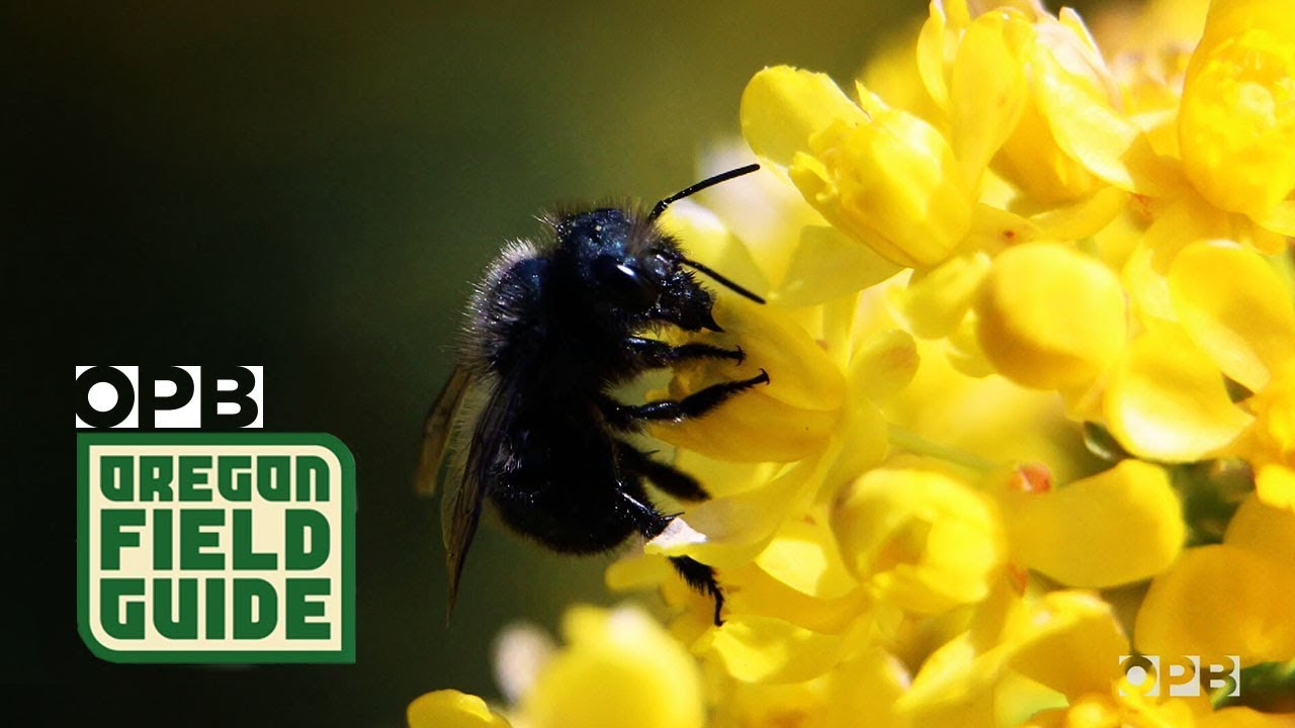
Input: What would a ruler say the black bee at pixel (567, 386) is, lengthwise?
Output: approximately 1.4 cm
